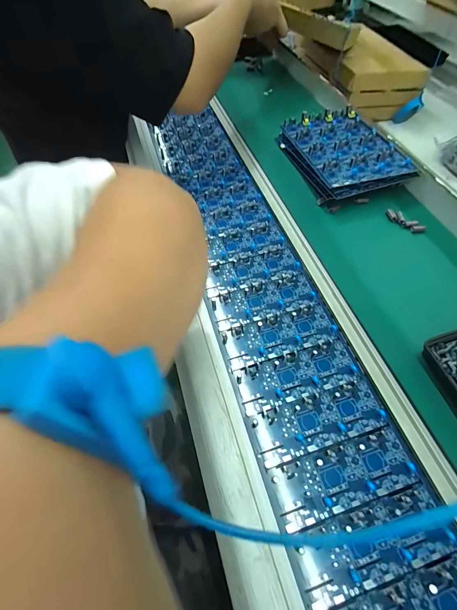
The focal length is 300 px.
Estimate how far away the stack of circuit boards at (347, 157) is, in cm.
48.2
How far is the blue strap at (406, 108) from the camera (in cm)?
74.5
